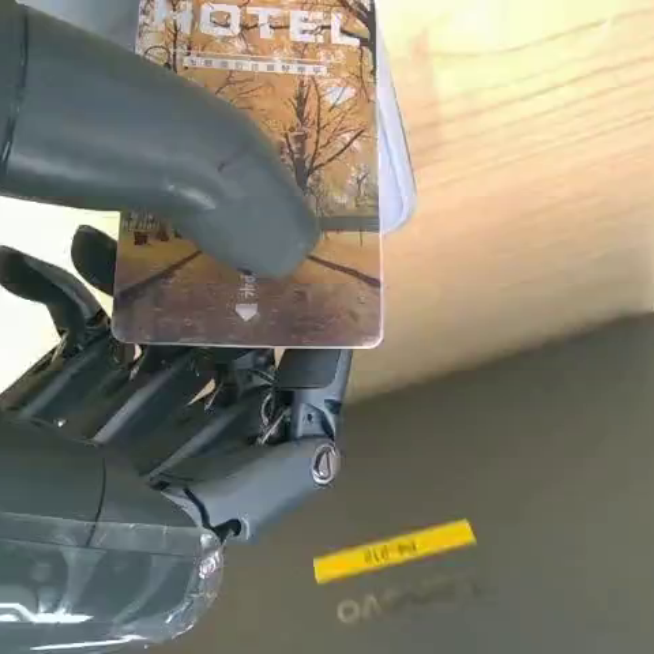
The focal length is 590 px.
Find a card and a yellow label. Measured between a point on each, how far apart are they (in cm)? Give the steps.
Card: pixel (217, 44), depth ~ 13.6 cm
Yellow label: pixel (438, 538), depth ~ 26.5 cm
Gap in the image plane ~ 18.0 cm
Depth gap = 26.5 - 13.6 = 12.9 cm
Distance = sqrt(gap in the image plane**2 + depth gap**2) = sqrt(18.0**2 + 12.9**2) = 22.1 cm
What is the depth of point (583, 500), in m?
0.259
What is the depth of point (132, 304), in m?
0.129
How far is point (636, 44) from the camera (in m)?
0.204
